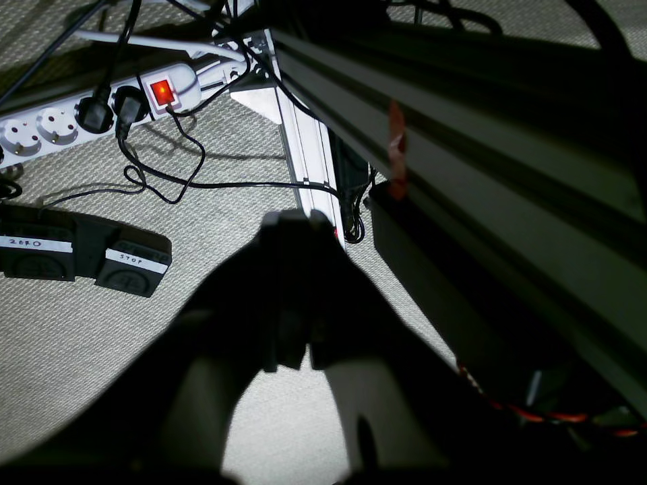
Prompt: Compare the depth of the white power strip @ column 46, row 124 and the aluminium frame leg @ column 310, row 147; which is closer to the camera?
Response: Out of the white power strip @ column 46, row 124 and the aluminium frame leg @ column 310, row 147, closest to the camera is the white power strip.

